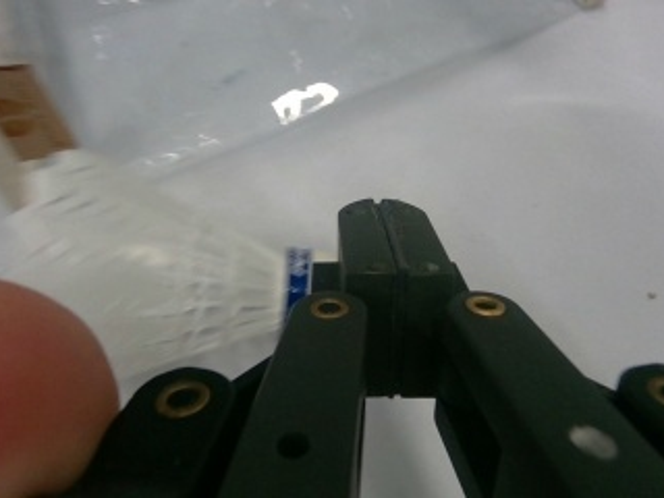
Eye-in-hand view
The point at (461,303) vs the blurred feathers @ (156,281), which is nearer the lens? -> The point at (461,303)
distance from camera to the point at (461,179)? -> ~15.7 centimetres
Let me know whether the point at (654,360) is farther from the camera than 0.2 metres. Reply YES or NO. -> NO
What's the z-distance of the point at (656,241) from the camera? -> ~13.8 centimetres
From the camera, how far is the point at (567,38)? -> ~18.5 centimetres
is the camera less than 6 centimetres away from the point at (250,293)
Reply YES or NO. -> NO
